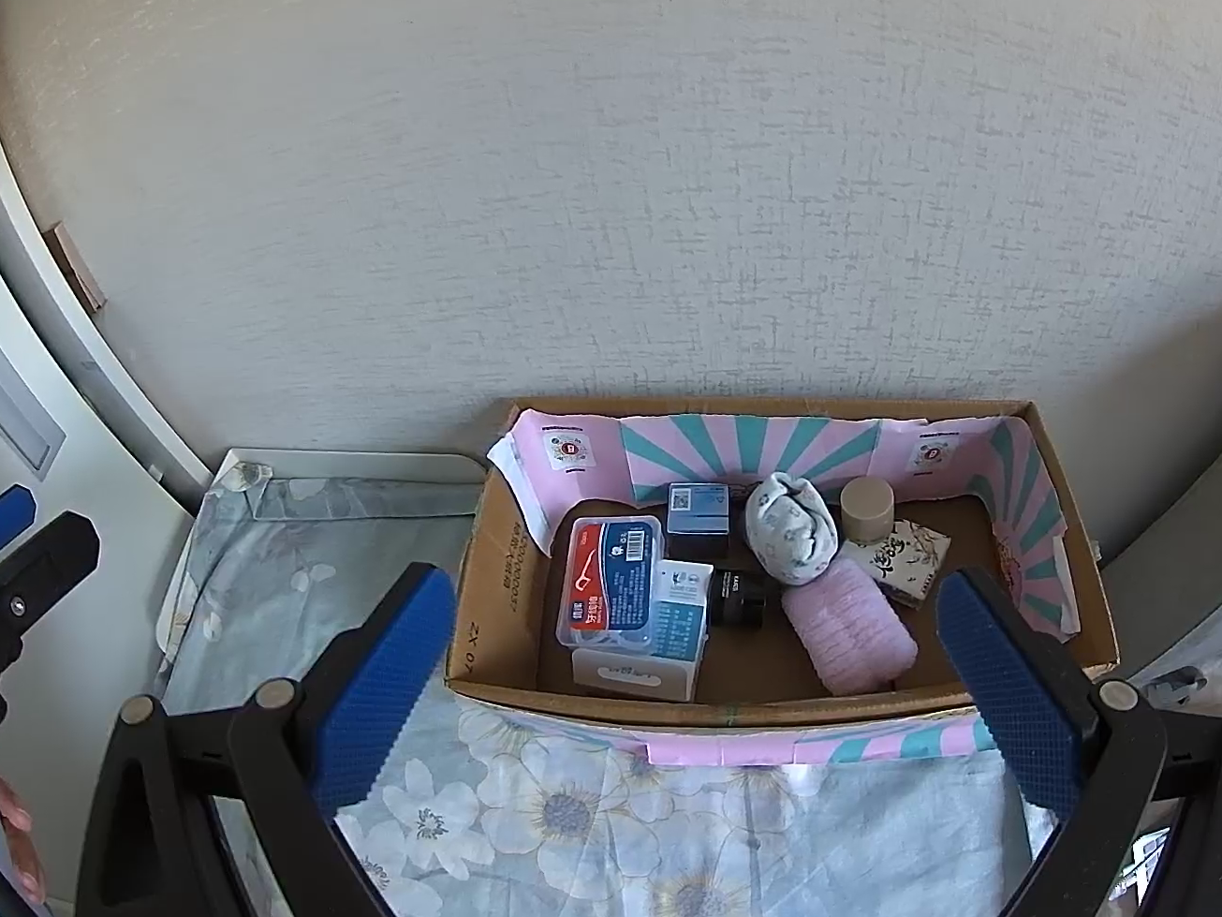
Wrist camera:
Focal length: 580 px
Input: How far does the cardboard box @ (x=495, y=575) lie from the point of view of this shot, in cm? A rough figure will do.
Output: 27 centimetres
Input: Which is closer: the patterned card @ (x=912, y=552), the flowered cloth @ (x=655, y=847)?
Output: The flowered cloth
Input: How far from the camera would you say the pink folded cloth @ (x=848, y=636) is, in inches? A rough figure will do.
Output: 10 inches
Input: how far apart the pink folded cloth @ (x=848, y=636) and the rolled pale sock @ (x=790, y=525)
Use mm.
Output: 65 millimetres
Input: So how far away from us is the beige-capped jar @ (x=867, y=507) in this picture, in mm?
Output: 304 millimetres
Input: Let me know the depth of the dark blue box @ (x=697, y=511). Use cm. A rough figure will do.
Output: 32 centimetres
